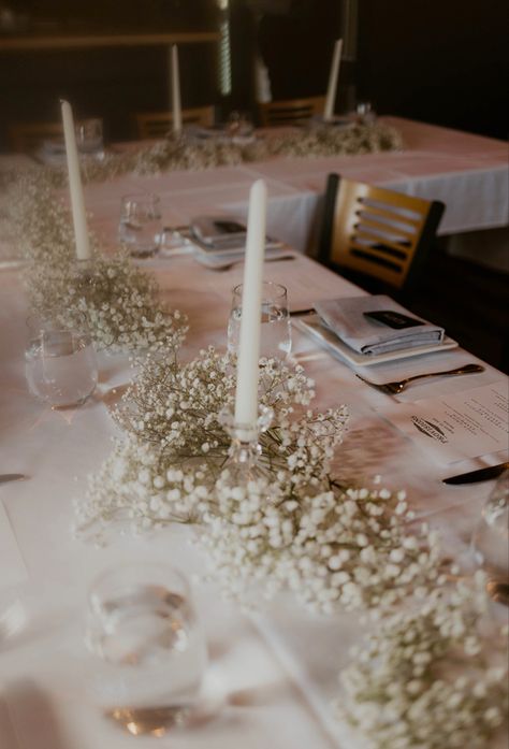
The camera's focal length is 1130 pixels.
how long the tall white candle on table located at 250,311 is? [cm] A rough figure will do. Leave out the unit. 22
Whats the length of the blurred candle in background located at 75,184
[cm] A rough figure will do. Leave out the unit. 21
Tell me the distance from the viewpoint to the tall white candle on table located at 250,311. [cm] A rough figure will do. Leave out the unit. 102
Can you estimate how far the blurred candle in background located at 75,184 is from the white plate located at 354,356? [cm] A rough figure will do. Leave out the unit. 44
